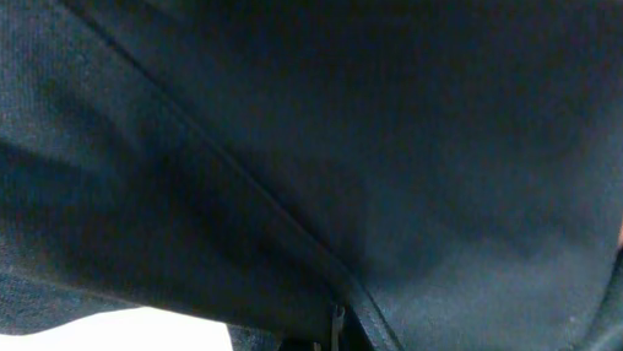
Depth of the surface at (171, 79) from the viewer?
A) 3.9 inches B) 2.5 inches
A)
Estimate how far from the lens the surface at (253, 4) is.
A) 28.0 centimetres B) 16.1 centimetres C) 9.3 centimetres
C)
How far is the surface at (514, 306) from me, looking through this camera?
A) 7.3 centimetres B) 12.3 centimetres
B)
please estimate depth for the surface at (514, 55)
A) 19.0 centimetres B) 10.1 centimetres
B)
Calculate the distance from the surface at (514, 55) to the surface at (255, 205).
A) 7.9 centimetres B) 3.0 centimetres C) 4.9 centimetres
A)
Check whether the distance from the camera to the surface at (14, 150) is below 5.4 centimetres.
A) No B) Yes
A)
